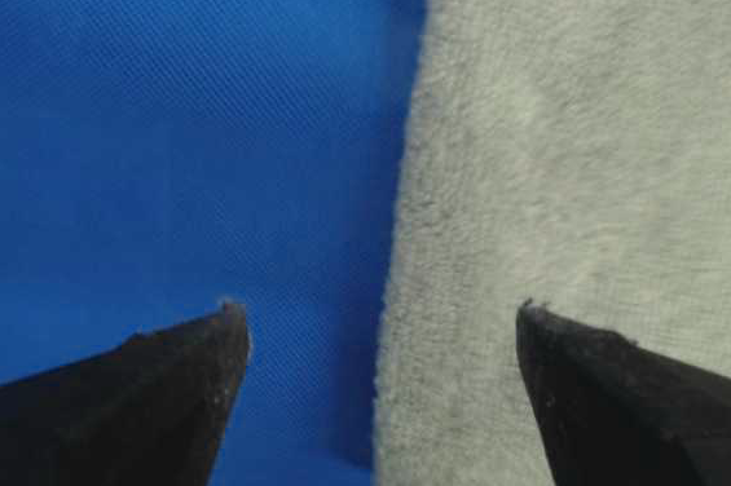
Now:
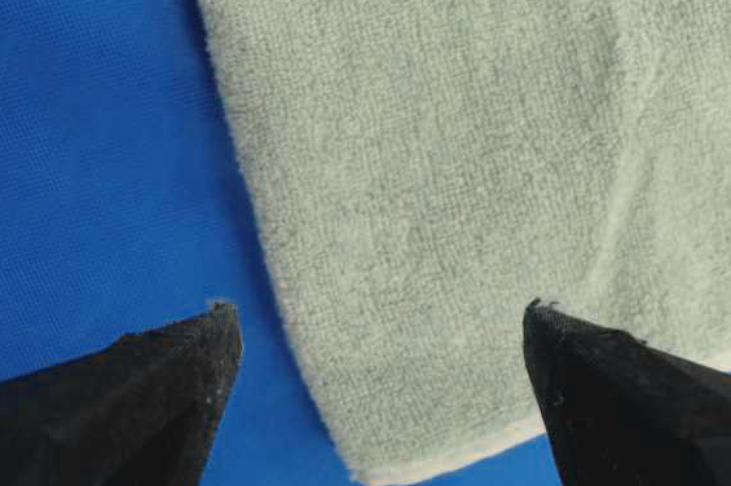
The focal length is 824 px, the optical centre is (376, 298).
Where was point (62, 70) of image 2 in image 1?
[228, 148]
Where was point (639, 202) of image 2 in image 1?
out of view
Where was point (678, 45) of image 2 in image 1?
out of view
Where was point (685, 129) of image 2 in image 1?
out of view
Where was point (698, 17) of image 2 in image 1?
out of view
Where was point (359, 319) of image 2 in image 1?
hidden
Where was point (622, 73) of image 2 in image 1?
out of view
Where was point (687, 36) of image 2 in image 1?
out of view
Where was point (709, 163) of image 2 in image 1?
out of view
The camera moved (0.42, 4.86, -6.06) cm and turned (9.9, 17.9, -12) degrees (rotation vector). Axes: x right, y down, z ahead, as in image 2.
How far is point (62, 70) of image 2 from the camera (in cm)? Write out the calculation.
Same point in image 1: (228, 148)
Lens distortion: small
With the camera's turn undone = (228, 148) rotated by (-9.9, -17.9, 12) degrees = (-32, 226)
Parallax in y = 226 - 70 = 156 px
Pixels from centre = 226 - 298 = -72 px
Depth = (focal length * move down - pixels from centre * move ahead) / parallax = (824 * 4.86 - (-72) * (-6.06)) / 156 = (4004.64 - 436.32) / 156 = 3568.32 / 156 = 22.9 cm
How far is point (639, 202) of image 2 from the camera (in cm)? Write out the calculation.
Same point in image 1: out of view, so can't triangulate
Estimated depth ~ 24.2 cm
